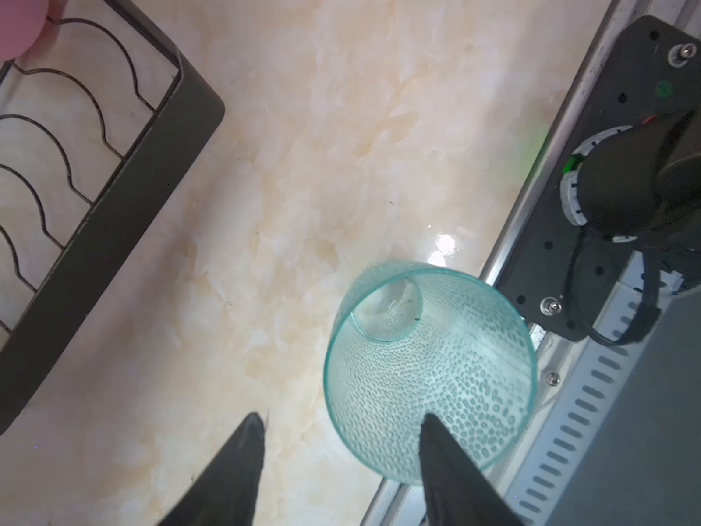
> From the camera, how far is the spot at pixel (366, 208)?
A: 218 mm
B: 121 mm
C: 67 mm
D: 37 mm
A
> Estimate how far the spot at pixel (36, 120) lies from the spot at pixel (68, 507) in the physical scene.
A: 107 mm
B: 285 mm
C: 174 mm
B
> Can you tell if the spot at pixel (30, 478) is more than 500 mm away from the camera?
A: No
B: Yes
A
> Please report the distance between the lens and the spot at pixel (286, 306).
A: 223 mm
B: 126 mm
A
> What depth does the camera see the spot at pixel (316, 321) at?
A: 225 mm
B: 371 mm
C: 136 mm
A
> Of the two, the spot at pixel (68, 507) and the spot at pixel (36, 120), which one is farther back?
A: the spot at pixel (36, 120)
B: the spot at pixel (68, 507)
B
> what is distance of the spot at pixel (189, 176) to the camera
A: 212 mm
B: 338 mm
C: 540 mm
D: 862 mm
A
